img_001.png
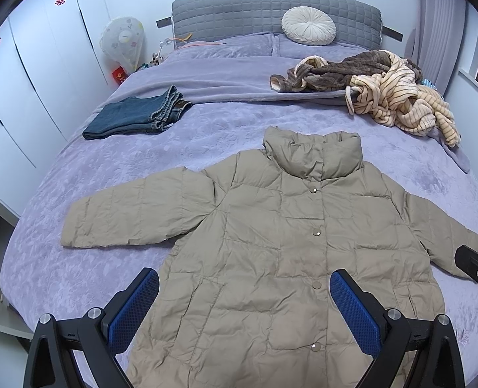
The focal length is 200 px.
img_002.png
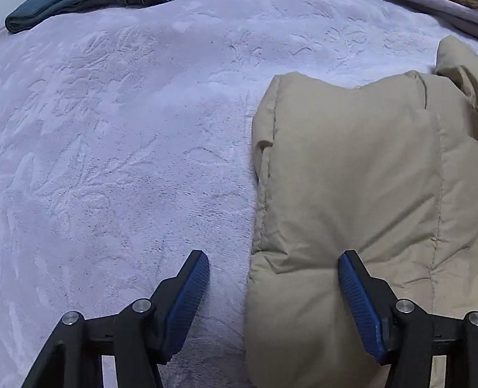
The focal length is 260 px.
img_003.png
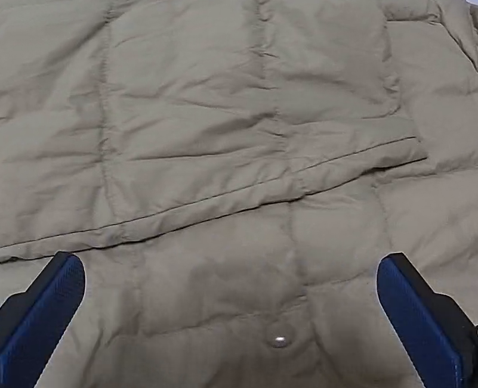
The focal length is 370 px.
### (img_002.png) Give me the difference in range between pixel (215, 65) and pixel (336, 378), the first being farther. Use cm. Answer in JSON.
{"value_cm": 10.0}

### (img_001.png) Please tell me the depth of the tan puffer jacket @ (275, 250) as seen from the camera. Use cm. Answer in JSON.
{"value_cm": 34.3}

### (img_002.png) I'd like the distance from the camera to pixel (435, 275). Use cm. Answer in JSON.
{"value_cm": 10.9}

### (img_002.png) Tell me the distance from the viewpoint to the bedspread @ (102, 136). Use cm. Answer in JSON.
{"value_cm": 15.6}

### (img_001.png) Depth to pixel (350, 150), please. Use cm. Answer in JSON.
{"value_cm": 40.6}

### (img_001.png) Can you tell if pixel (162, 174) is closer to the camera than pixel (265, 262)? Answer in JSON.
{"value": false}

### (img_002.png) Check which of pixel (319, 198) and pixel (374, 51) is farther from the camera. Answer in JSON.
{"value": "pixel (374, 51)"}

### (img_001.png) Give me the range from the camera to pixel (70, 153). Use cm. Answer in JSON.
{"value_cm": 61.7}

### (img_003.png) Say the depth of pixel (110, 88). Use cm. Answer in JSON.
{"value_cm": 19.5}

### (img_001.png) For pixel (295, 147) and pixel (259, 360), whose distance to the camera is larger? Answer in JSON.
{"value": "pixel (295, 147)"}

